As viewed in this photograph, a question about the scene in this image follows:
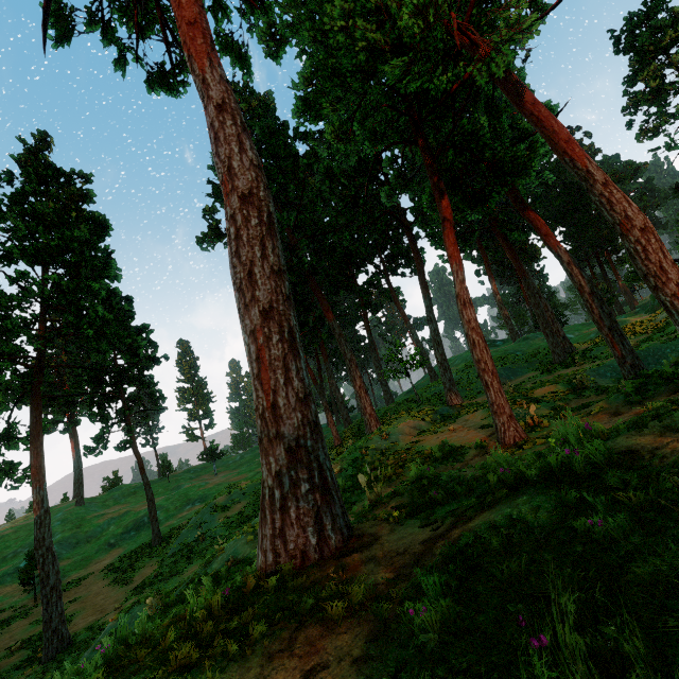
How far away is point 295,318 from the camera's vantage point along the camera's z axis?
21.5ft

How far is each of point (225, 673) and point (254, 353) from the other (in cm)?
412

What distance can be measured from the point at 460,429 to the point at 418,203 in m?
15.6

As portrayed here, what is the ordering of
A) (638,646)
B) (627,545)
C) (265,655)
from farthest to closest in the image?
(265,655) → (627,545) → (638,646)

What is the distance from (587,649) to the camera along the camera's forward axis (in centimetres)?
172

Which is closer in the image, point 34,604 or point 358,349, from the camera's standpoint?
point 34,604

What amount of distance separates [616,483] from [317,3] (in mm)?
15595

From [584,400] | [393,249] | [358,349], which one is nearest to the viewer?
[584,400]

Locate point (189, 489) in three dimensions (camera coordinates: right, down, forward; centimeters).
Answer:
(-1922, 1922, 4347)

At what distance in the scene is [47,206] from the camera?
66.8 feet

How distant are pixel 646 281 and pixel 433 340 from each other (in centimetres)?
1603

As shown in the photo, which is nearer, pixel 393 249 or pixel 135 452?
pixel 135 452

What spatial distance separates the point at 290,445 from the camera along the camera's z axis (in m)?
5.48

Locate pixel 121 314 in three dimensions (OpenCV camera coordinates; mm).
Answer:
(-15041, -1720, 23422)

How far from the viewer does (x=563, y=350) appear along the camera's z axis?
91.6 feet

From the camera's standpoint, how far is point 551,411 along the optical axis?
1334cm

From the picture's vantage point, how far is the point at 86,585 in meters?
25.3

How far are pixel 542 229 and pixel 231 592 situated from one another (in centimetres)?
1536

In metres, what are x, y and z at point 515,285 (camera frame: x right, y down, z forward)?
(39.34, -12.00, 76.06)

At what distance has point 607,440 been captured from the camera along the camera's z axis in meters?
4.37

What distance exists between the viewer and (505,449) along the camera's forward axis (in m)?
10.2

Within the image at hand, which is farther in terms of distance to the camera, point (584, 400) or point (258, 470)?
point (258, 470)

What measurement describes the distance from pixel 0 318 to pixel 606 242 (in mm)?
77974
